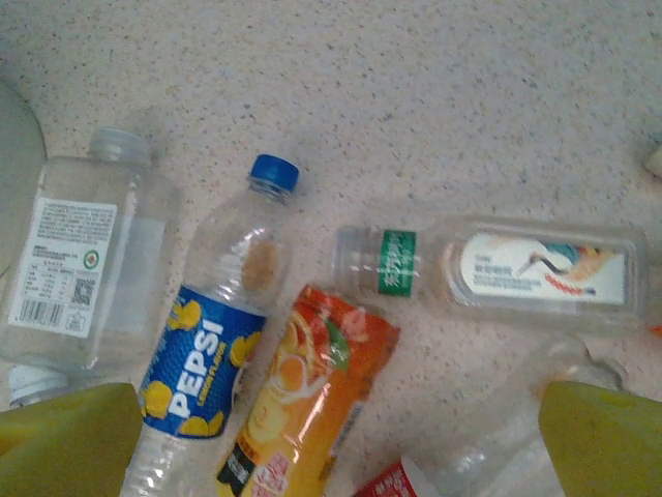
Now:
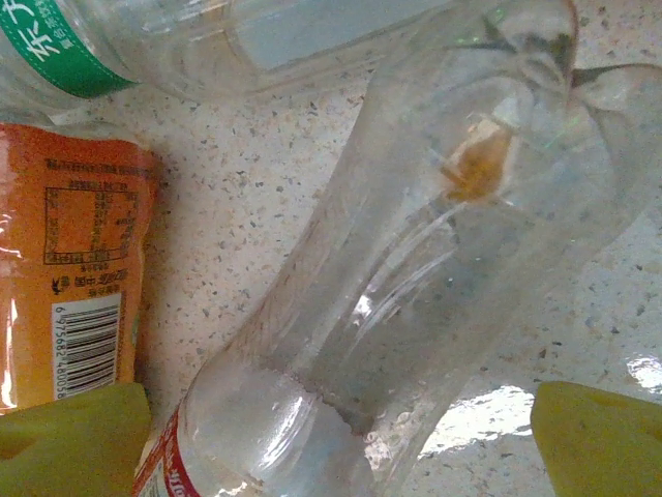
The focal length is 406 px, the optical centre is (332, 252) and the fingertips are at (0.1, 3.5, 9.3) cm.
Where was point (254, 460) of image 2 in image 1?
out of view
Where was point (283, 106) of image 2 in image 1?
[462, 323]
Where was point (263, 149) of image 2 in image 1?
[444, 340]
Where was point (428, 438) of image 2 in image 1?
out of view
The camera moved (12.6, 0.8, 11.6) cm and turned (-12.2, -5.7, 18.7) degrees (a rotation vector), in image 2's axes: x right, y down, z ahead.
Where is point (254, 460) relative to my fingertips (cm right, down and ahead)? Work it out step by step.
Match in image 1: out of view, so can't triangulate
Estimated depth ≈ 9.2 cm
Right of the camera = (x − centre x) × depth / focal length = (254 − 332) × 9.2 / 406 = -1.8 cm
Down from the camera = (y − centre y) × depth / focal length = (460 − 252) × 9.2 / 406 = 4.7 cm
From the fingertips = (right, down, depth) − fingertips = (-1.8, 4.7, 9.2) − (0.1, 3.5, 9.3) = (-1.9, 1.2, -0.1) cm
Would the fingertips close on that exact spot? maybe
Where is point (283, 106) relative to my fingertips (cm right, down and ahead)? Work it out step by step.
Match in image 1: (462, 323)
Lens distortion: small
Corrected for the turn = (462, 323) rotated by (12.2, 5.7, -18.7) degrees = (510, 185)
Shift in x = 510 − 283 = 227 px
Pixels from centre = 510 − 332 = 178 px
Depth = (focal length × move right − pixels from centre × move ahead) / shift = (406 × 12.6 − 178 × 11.6) / 227 = (5115.6 − 2064.8) / 227 = 3050.8 / 227 = 13.4 cm
Right of the camera = (x − centre x) × depth / focal length = (283 − 332) × 13.4 / 406 = -1.6 cm
Down from the camera = (y − centre y) × depth / focal length = (106 − 252) × 13.4 / 406 = -4.8 cm
From the fingertips = (right, down, depth) − fingertips = (-1.6, -4.8, 13.4) − (0.1, 3.5, 9.3) = (-1.7, -8.3, 4.1) cm
Would the fingertips close on that exact spot? no
